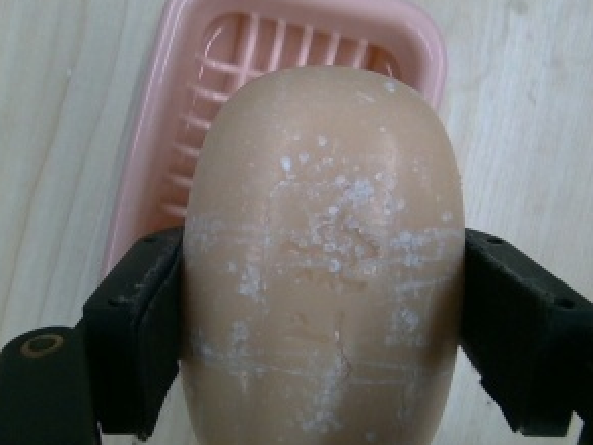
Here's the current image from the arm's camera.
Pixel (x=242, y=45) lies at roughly 14.1 cm from the camera.
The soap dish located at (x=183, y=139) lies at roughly 13.7 cm from the camera.
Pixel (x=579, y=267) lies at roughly 16.2 cm from the camera.
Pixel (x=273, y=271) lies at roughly 7.3 cm from the camera.
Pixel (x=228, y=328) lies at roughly 7.5 cm from the camera.
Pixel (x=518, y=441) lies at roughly 16.2 cm from the camera.
